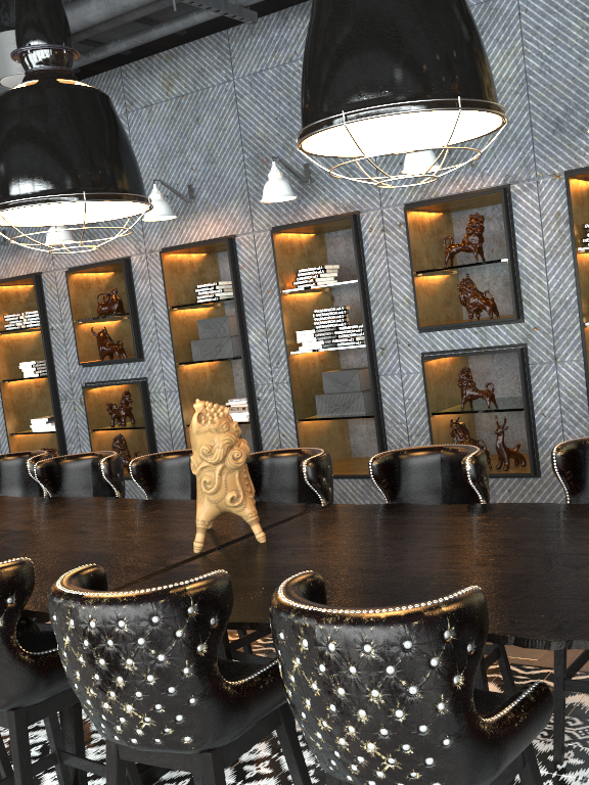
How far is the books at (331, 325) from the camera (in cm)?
652.3
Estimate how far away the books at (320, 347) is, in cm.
658.9
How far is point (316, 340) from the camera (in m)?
6.591
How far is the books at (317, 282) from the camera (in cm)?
657.1
